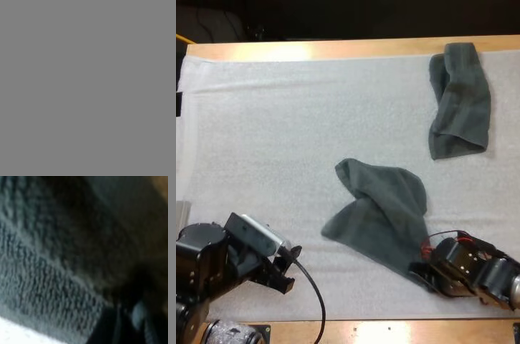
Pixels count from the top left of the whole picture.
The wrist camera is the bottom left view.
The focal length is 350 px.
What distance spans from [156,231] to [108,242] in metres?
0.016

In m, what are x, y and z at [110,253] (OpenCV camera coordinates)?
(0.009, -0.002, 0.116)

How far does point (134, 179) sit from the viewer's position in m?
0.105

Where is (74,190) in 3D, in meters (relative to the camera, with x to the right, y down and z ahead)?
(-0.003, -0.022, 0.111)

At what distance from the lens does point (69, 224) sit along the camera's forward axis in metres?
0.115

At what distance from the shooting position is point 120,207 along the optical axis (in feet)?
0.359

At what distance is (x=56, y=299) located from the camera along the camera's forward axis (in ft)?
0.468

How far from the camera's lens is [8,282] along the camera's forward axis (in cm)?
15.4

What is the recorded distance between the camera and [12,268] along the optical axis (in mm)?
148

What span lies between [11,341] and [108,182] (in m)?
0.093

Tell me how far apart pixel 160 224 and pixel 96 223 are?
2.1cm

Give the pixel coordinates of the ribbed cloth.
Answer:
(14, 223)

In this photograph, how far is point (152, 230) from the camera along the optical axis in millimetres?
110

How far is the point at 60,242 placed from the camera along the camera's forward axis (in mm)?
119

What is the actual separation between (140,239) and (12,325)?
0.080m
